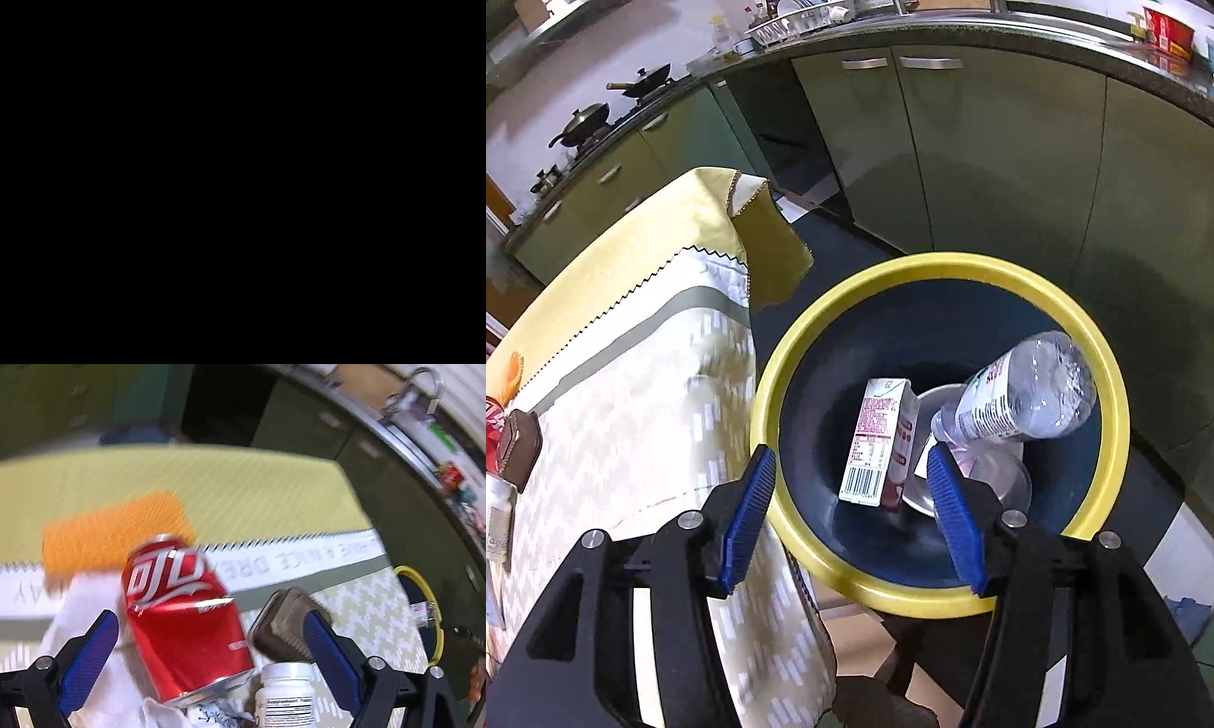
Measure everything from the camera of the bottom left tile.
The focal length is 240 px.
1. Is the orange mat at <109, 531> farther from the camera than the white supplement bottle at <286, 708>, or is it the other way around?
orange mat
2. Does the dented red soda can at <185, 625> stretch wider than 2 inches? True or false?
true
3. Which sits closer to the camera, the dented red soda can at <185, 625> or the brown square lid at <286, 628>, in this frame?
dented red soda can
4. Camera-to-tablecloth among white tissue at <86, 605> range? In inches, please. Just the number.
6.7
